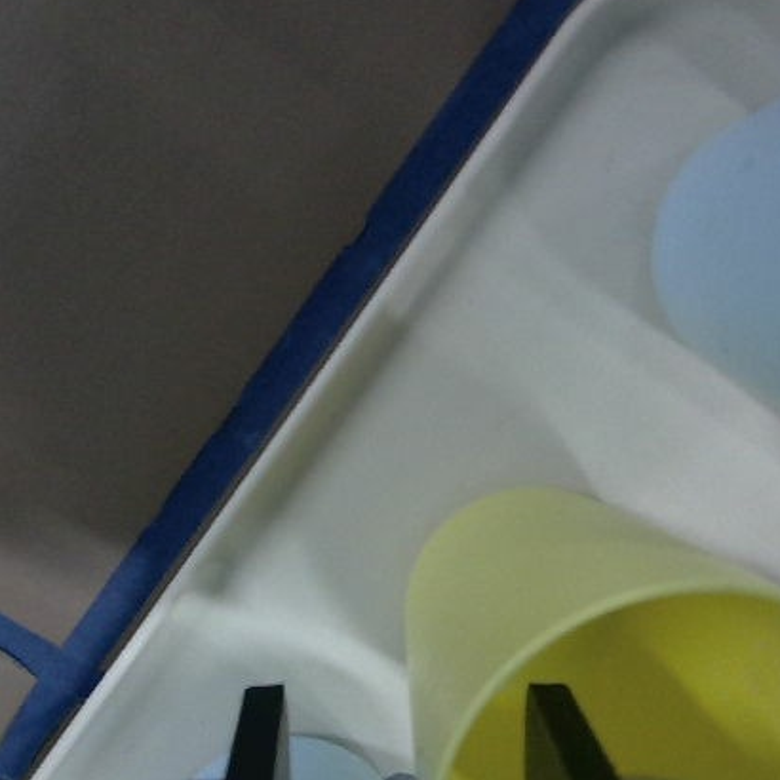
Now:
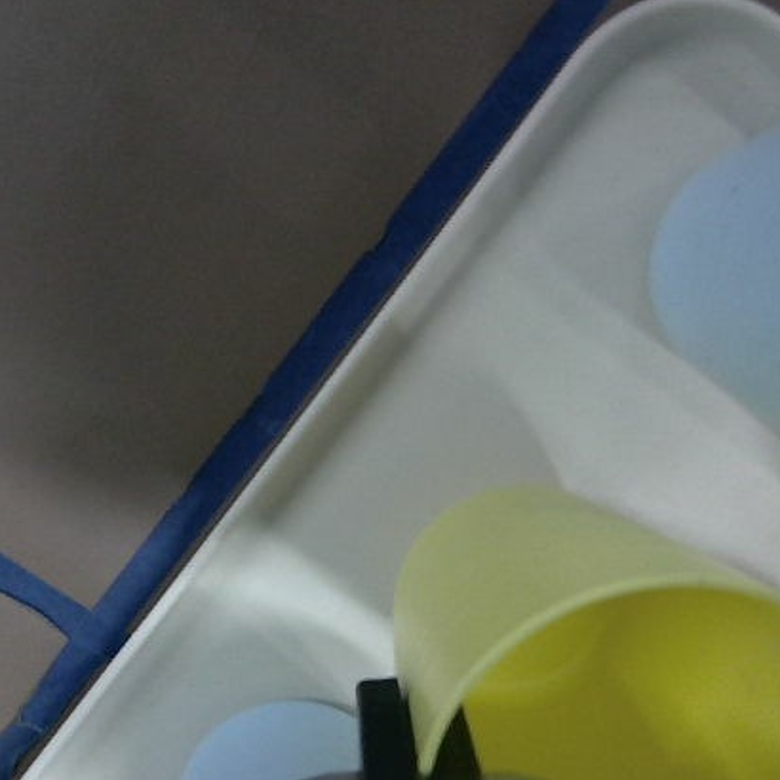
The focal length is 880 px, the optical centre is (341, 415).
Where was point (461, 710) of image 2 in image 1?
on the gripper
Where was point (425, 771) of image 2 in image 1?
on the gripper
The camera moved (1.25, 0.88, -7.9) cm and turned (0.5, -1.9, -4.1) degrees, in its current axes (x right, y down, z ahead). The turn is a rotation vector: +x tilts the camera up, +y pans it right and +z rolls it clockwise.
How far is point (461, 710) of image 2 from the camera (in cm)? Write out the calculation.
Same point in image 1: it moves with the camera, so can't triangulate
Depth ≈ 14.3 cm
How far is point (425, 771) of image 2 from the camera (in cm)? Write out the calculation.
Same point in image 1: it moves with the camera, so can't triangulate
Depth ≈ 12.6 cm
